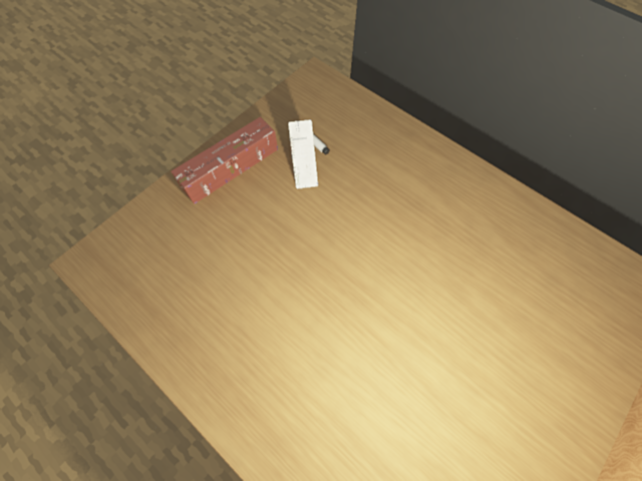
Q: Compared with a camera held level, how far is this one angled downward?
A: 65 degrees.
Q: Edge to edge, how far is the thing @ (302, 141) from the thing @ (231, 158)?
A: 0.037 m.
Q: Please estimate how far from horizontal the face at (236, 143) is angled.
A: 0 degrees.
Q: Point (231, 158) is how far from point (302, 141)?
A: 0.161 m.
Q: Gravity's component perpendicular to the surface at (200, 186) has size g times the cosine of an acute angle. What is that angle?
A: 90 degrees.
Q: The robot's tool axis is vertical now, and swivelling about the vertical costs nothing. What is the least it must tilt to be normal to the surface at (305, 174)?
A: 48 degrees.
